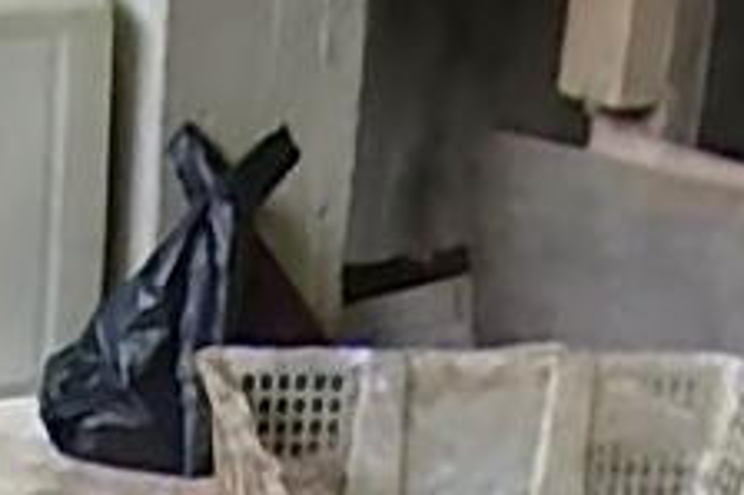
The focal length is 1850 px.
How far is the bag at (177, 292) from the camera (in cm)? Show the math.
Endpoints: (285, 125), (99, 464)
Actual size ~ 35.0 cm
Size in pixels = sqrt((285 - 99)**2 + (464 - 125)**2) = 387 px
Distance = focal length * actual size / size in pixels = 1850 * 35.0 / 387 = 167.3 cm
